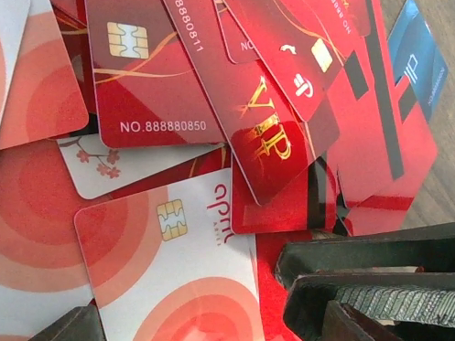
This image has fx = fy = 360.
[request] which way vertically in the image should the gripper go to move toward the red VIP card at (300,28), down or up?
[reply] up
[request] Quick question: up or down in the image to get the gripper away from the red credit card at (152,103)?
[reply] down
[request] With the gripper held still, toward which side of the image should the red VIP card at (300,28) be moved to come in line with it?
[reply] left
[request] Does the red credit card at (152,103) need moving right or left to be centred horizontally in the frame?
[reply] right
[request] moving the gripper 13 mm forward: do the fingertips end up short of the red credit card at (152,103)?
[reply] Yes.
